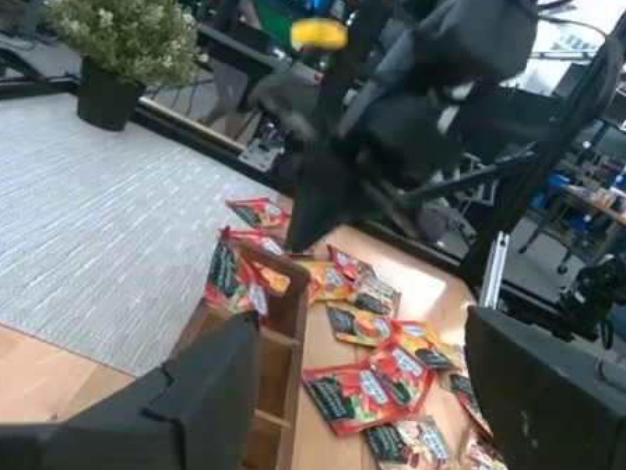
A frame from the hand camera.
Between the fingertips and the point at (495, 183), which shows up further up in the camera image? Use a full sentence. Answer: In the camera image, the point at (495, 183) appears further up.
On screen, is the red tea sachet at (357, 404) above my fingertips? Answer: No.
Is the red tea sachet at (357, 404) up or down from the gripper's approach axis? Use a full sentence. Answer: In the tool frame, pointing straight at the red tea sachet at (357, 404) requires the gripper to move down.
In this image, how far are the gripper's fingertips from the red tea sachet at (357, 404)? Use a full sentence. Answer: The red tea sachet at (357, 404) is located 0.271 m from the end effector's fingertips.
